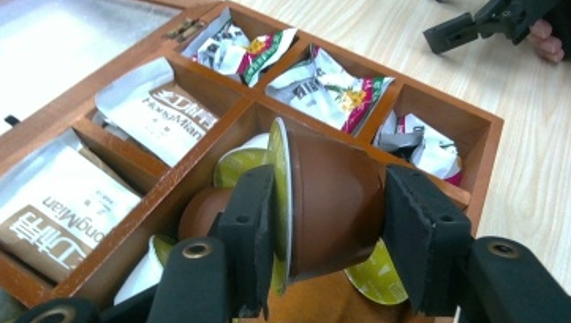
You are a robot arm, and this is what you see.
### Which of the spot at pixel x=513, y=113 and the brown coffee capsule at x=329, y=208 is the camera farther from? Answer in JSON.
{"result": "spot at pixel x=513, y=113"}

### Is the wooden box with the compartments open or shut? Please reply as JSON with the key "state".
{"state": "open"}

### Guess how far the wooden box at x=481, y=140 is from the lens. Report lengths in mm. Roughly is fine. Answer in JSON.
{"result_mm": 192}

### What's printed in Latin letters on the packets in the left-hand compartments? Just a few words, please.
The name "HongMian"

### Range to the spot at pixel x=8, y=16 (mm)? Roughly is fine. Answer in JSON.
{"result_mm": 282}

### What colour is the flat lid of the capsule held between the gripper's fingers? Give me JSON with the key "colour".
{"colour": "lime green"}

